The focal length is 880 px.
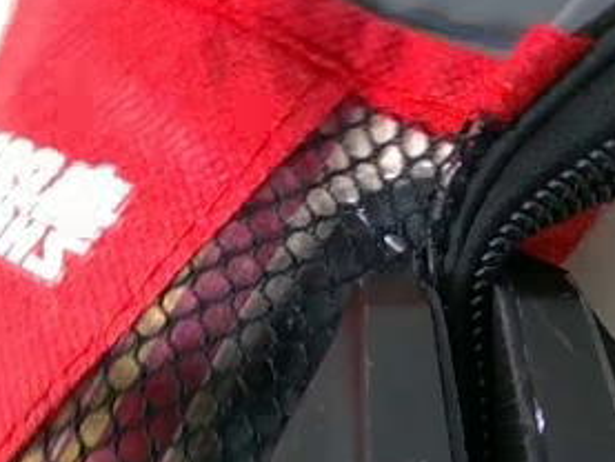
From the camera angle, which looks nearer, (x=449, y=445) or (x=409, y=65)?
(x=449, y=445)

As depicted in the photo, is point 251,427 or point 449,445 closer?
point 449,445

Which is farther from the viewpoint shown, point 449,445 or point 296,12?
point 296,12

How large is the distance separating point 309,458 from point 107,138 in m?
0.060

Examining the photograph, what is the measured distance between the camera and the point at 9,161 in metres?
0.121

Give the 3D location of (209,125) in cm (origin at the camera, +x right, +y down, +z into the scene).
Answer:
(-1.2, -1.3, 10.7)

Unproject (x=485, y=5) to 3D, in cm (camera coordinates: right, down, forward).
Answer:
(2.3, -2.8, 10.7)

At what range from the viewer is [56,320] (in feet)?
0.357

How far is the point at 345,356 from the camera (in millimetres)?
75

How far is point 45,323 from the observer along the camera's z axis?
0.110 m

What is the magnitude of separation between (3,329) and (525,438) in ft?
0.239

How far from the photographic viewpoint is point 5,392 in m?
0.110

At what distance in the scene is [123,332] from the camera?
0.340 feet

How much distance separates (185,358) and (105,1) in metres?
0.052

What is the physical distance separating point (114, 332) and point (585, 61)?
61mm

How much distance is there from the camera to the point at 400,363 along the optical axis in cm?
7.2

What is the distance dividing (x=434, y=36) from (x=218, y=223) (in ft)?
0.112

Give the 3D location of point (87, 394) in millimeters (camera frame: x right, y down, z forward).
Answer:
(-25, 19, 104)

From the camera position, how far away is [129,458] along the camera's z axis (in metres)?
0.099

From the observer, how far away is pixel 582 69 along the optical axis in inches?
3.28
